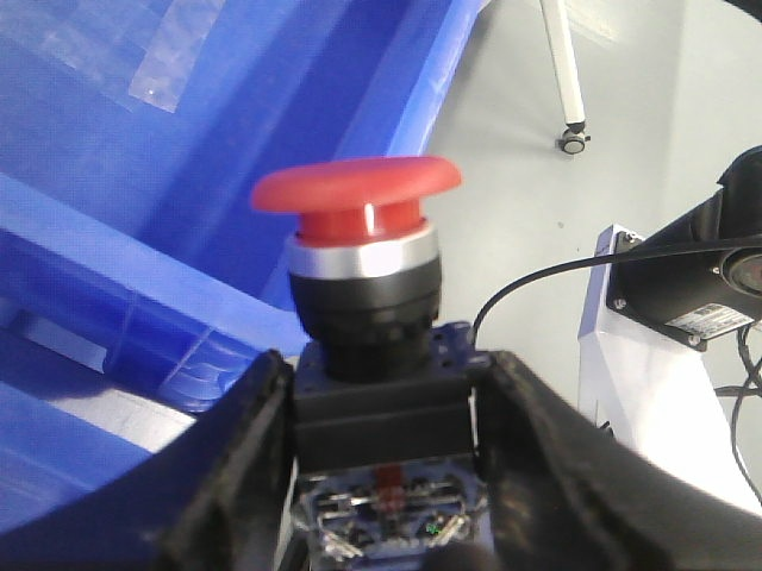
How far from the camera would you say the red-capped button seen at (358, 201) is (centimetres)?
9.6
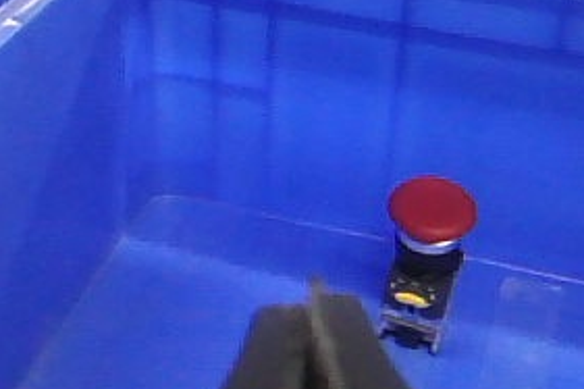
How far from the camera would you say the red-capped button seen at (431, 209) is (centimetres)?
41.9
